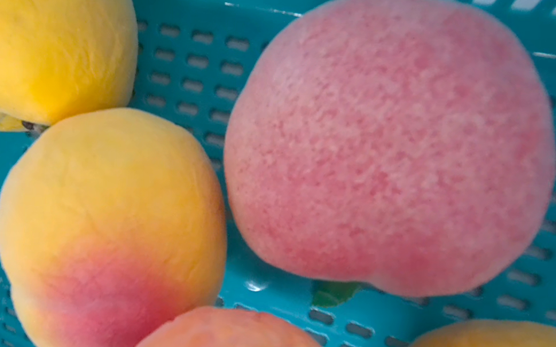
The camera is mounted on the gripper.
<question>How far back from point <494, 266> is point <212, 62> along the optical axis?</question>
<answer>6.8 cm</answer>
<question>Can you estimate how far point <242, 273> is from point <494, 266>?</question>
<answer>9.4 cm</answer>
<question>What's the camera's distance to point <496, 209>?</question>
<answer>9.2 cm</answer>
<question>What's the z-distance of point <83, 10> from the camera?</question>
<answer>11.8 cm</answer>
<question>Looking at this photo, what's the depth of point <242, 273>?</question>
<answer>16.2 cm</answer>
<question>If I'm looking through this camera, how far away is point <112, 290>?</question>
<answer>9.4 cm</answer>
